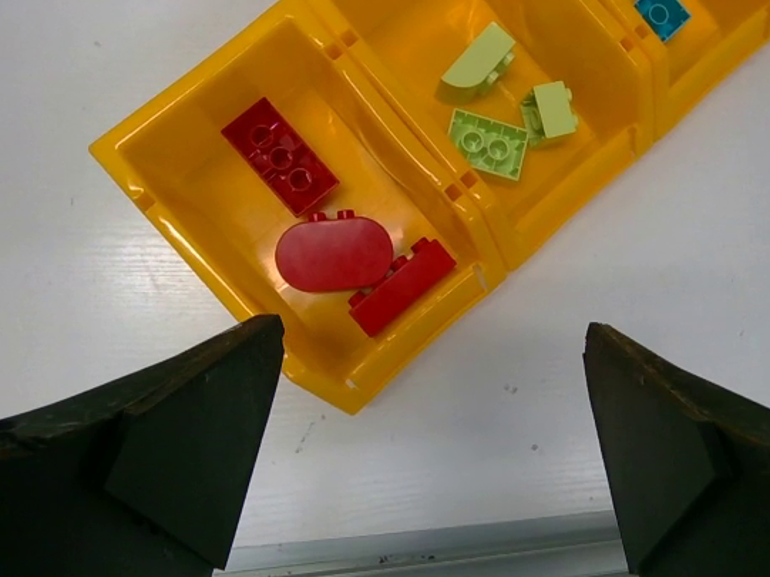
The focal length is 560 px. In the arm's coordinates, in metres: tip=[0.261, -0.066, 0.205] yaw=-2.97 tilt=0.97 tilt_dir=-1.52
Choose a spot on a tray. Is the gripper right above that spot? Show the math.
Tray: at (140, 158)
Spot straight below the gripper: (394, 321)
Gap right in the picture ~ -0.122 m
Gap up in the picture ~ 0.076 m
Picture right, in the arm's axes = (cos(yaw), sin(yaw)) = (cos(-2.97), sin(-2.97)) = (-0.985, -0.171)
Picture up, in the arm's axes = (-sin(yaw), cos(yaw)) = (0.171, -0.985)
Move = gap right * picture right + gap up * picture up = -0.122 * (-0.985, -0.171) + 0.076 * (0.171, -0.985) = (0.133, -0.054) m
New position = tip + move = (0.261, -0.066) + (0.133, -0.054) = (0.394, -0.120) m
Distance to move = sqrt(0.133**2 + (-0.054)**2) = 0.144 m
Lined up (within 0.02 m)? 0.144 >= 0.02, so no
